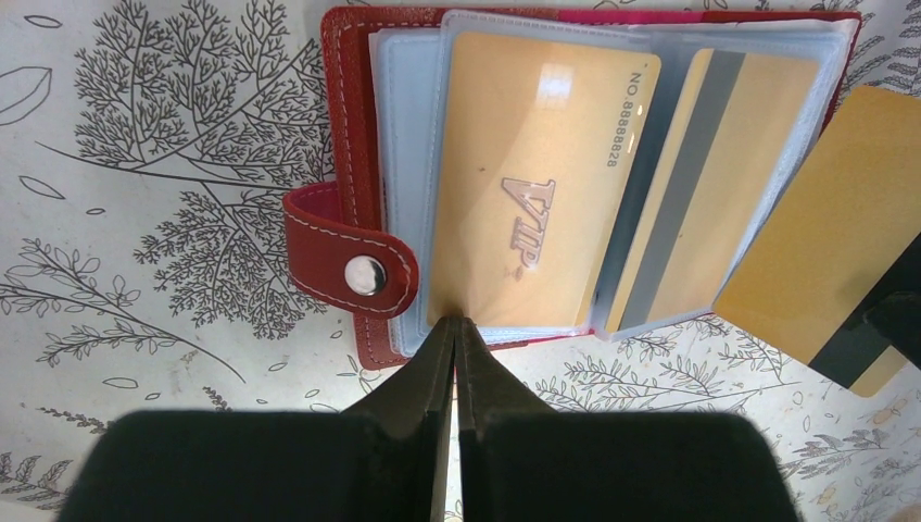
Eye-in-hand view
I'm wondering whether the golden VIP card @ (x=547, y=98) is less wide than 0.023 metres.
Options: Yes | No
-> No
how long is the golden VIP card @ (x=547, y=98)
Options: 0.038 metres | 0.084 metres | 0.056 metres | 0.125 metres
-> 0.084 metres
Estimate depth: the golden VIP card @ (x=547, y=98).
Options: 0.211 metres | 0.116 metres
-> 0.116 metres
